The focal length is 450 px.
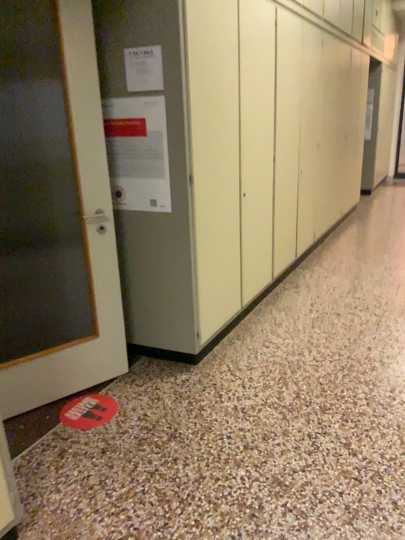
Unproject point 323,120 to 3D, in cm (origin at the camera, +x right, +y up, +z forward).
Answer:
(124, 147, 462)

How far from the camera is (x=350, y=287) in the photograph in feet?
12.5

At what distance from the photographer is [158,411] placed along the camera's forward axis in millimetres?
2316

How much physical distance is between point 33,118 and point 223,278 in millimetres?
1467

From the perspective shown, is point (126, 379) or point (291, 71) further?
point (291, 71)

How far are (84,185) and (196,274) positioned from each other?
2.57 ft

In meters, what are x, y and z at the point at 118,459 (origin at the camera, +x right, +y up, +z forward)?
(-0.37, -0.87, 1.99)

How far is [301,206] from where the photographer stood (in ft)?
14.0

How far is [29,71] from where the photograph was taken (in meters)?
2.43

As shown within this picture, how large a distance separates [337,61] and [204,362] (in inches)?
148

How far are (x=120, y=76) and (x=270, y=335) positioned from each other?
184cm

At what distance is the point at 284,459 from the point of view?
197cm

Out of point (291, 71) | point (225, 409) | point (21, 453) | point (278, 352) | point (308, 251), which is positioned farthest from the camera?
point (308, 251)

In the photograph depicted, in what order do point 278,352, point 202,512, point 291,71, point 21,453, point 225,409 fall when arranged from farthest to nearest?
point 291,71 → point 278,352 → point 225,409 → point 21,453 → point 202,512

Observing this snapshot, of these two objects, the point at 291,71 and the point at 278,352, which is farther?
the point at 291,71

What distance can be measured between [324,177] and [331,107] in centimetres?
74

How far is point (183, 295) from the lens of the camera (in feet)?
8.45

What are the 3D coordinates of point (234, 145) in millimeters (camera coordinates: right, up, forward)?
(202, 734, 2793)

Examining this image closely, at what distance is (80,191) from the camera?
2.24m

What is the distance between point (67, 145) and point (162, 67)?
0.60 meters

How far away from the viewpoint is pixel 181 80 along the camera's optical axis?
7.27ft

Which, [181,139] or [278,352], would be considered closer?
[181,139]

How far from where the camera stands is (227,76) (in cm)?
261
